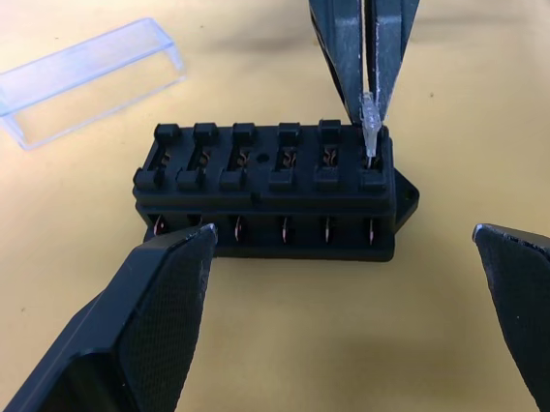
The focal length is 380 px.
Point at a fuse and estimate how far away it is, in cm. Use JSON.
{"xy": [371, 132], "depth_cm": 11.7}
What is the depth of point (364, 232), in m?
0.133
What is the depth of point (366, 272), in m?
0.135
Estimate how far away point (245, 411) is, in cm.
10.9
